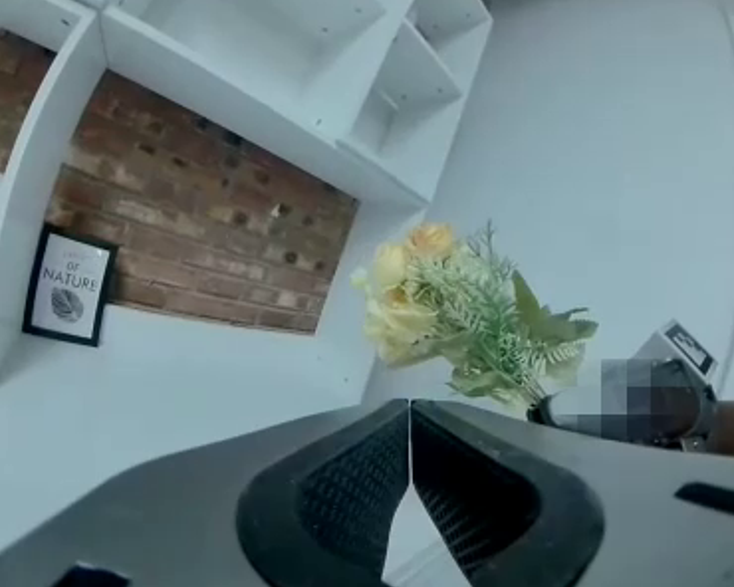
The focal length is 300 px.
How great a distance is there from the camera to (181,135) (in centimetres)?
55.7

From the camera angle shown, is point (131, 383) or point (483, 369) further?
point (131, 383)

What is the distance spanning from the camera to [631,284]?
0.60 meters

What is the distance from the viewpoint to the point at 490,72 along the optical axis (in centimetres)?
98.2

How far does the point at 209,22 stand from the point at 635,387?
86.3cm

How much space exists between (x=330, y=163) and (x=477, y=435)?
0.60 m

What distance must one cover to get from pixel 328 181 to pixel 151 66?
47.6 centimetres

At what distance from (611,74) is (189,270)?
1.41 metres

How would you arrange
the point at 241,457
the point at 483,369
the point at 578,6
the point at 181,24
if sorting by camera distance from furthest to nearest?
the point at 578,6
the point at 181,24
the point at 483,369
the point at 241,457

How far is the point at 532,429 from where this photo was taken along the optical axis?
8.2cm

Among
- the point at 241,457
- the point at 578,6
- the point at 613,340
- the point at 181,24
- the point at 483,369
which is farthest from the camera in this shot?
the point at 578,6

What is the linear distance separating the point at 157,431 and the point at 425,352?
0.69m

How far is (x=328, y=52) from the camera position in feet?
1.87

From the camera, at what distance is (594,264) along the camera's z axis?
0.68m

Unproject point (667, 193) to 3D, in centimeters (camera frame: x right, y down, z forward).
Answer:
(79.7, -24.9, 54.2)

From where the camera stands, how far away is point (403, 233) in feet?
2.37

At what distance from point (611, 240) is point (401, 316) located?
0.80 m

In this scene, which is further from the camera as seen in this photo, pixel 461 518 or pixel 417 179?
pixel 417 179

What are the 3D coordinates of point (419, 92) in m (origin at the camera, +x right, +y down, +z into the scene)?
(0.134, -0.542, 0.691)

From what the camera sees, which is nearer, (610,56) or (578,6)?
(610,56)

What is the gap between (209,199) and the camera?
2.122ft

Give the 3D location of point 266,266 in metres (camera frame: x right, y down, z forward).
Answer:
(-0.272, -0.069, 0.796)

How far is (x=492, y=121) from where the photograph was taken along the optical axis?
0.95m
